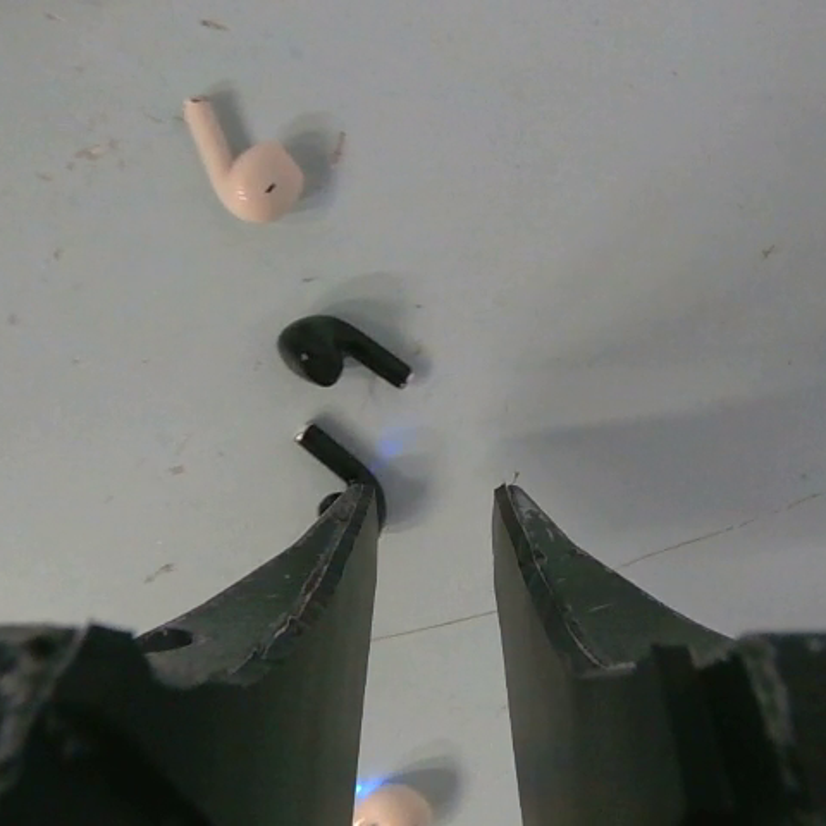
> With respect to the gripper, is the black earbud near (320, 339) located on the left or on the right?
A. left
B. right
A
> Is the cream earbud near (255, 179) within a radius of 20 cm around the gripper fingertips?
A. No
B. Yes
B
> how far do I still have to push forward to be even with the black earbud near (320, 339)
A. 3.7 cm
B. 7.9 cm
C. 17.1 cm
A
